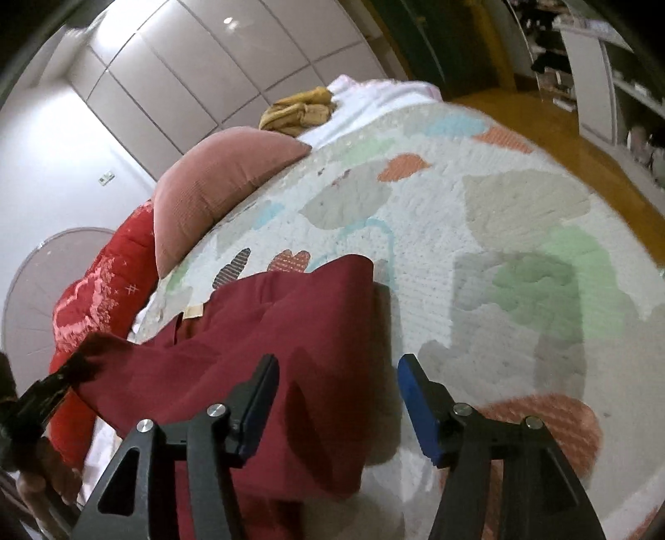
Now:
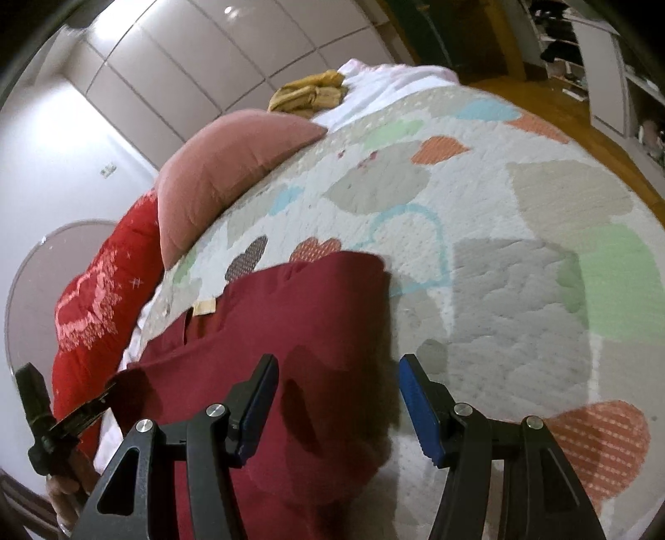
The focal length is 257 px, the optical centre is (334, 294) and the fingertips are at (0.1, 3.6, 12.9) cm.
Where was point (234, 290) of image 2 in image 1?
[220, 296]
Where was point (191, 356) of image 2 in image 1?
[180, 357]
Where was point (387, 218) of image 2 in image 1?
[349, 232]
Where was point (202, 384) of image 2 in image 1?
[192, 385]
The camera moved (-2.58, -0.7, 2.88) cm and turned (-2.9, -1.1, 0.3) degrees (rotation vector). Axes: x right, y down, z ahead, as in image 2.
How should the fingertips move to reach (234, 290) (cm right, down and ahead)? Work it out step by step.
Match in image 1: (220, 296)
Lens distortion: small
Without the rotation = (220, 296) rotated by (2.9, 1.1, -0.3) degrees = (226, 284)
Shift in x = 226 - 234 = -8 px, too small to triangulate
Depth ≈ 26.7 cm
Right of the camera ≈ -10.9 cm
Down from the camera ≈ -0.5 cm
Offset = (right, down, depth) - fingertips = (-10.9, -0.5, 26.7) - (0.1, 3.6, 12.9) = (-11.0, -4.1, 13.8) cm
If I closed now, would that point be between the fingertips? no
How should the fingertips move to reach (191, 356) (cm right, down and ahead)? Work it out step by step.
Match in image 1: (180, 357)
Lens distortion: too large to triangulate
Depth ≈ 22.0 cm
Right of the camera ≈ -14.1 cm
Down from the camera ≈ 6.0 cm
Offset = (right, down, depth) - fingertips = (-14.1, 6.0, 22.0) - (0.1, 3.6, 12.9) = (-14.2, 2.4, 9.1) cm
If I closed now, would that point be between the fingertips? no
